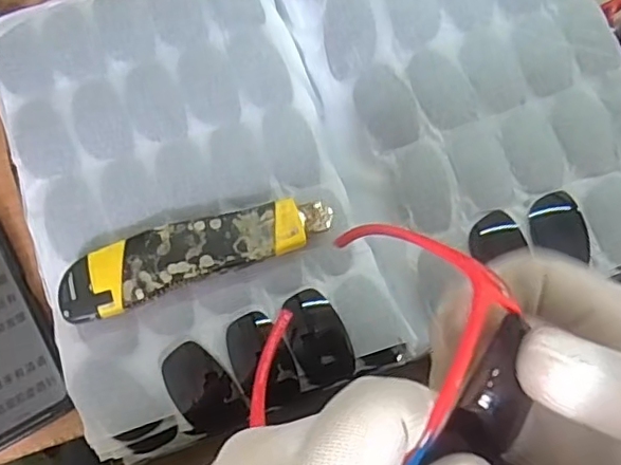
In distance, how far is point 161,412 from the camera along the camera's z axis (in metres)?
0.345

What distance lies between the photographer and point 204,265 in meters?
0.347

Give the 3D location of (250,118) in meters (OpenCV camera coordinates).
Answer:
(-0.038, -0.072, 0.389)

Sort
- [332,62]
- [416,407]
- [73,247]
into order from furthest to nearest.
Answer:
[332,62], [73,247], [416,407]

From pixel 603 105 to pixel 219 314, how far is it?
271 mm

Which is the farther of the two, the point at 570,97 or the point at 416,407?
the point at 570,97

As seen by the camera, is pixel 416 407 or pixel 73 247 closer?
pixel 416 407

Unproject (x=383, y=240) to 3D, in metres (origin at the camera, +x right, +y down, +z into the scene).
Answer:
(0.045, 0.005, 0.388)

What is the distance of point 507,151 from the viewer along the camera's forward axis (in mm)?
389

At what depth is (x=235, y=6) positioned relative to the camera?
39.9 centimetres

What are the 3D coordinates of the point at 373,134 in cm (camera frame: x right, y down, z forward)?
(4.0, -6.1, 39.0)

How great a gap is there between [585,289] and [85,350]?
0.263 metres

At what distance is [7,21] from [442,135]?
0.945 feet

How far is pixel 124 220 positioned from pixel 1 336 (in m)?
0.152

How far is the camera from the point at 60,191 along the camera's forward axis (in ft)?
1.219

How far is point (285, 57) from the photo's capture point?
0.400 metres

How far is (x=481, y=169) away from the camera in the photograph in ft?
1.262

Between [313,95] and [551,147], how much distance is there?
155mm

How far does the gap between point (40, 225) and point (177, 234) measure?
86mm

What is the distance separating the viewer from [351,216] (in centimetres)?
38.8

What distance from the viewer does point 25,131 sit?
38.0 cm

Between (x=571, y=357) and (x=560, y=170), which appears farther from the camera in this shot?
(x=560, y=170)

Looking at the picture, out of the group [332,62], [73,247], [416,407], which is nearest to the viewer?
[416,407]
